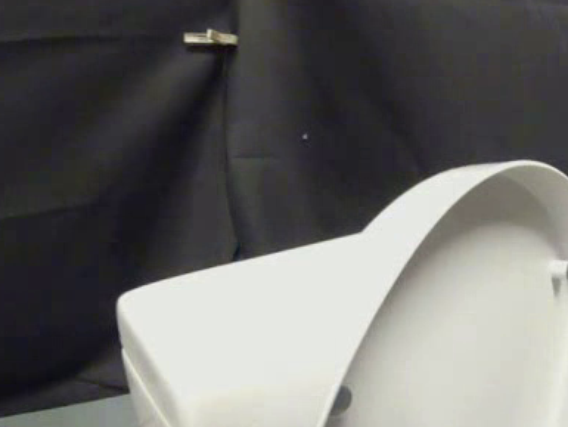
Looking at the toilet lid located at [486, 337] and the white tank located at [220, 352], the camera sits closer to the white tank.
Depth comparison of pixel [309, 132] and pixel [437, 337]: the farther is pixel [309, 132].
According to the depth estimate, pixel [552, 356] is three hundred thirty millimetres from the camera.
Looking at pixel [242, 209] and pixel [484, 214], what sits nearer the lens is pixel [484, 214].
